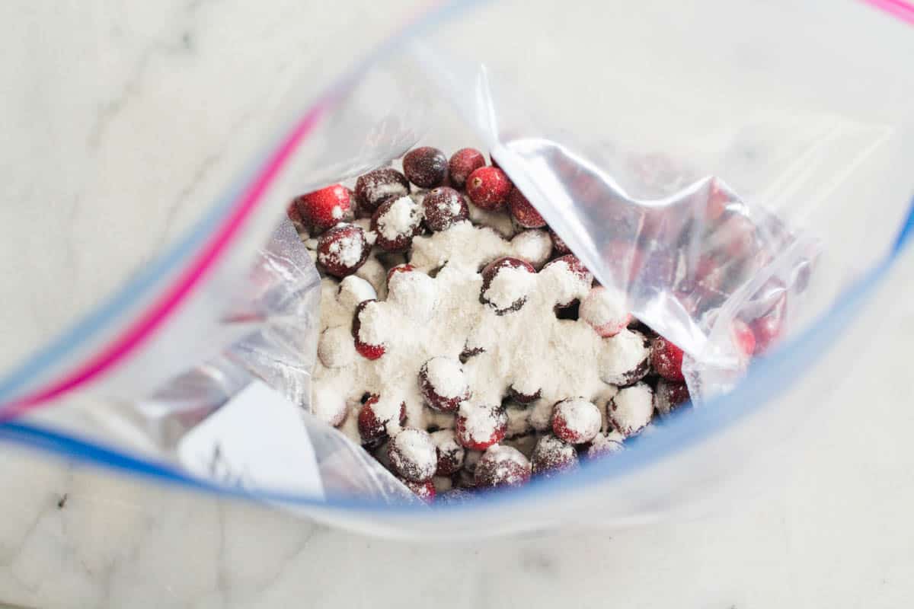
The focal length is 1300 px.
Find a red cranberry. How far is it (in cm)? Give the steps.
Location: (324, 206)
Opposite edges: (301, 214), (348, 199)
Size in pixels = √((348 - 301)² + (214 - 199)²) = 49 px
Physical size ≈ 1.6 cm
Distance = focal length · physical size / size in pixels = 1300 · 1.6 / 49 = 42.4 cm
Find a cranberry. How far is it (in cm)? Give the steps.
Location: (369, 333)
Opposite edges: (362, 301), (370, 358)
Size in pixels = √((370 - 362)² + (358 - 301)²) = 58 px
Physical size ≈ 1.8 cm
Distance = focal length · physical size / size in pixels = 1300 · 1.8 / 58 = 40.3 cm
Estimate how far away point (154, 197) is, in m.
0.454
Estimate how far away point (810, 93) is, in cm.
38.3
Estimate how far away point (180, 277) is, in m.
0.293
